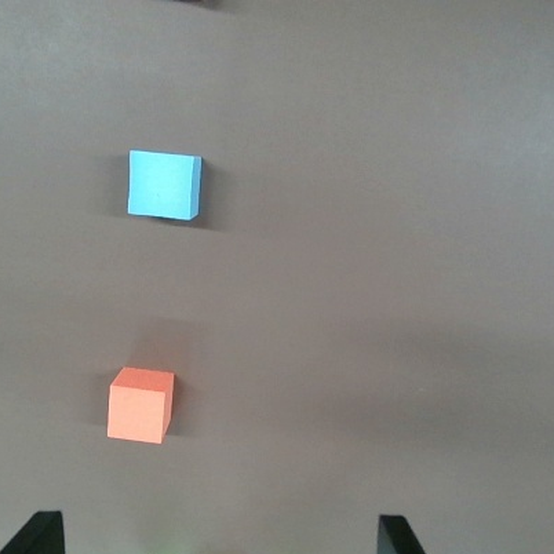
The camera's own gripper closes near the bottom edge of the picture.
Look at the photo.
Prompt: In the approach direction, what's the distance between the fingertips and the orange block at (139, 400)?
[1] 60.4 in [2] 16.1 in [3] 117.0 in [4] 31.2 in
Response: [2] 16.1 in

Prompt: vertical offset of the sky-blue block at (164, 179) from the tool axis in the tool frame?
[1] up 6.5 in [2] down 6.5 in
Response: [1] up 6.5 in

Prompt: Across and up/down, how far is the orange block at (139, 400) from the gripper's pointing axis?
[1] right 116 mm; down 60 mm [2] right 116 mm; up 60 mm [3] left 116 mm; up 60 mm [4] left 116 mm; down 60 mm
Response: [4] left 116 mm; down 60 mm

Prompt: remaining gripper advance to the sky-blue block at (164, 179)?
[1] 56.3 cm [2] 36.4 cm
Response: [2] 36.4 cm

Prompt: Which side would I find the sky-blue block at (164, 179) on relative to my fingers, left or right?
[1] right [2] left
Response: [2] left

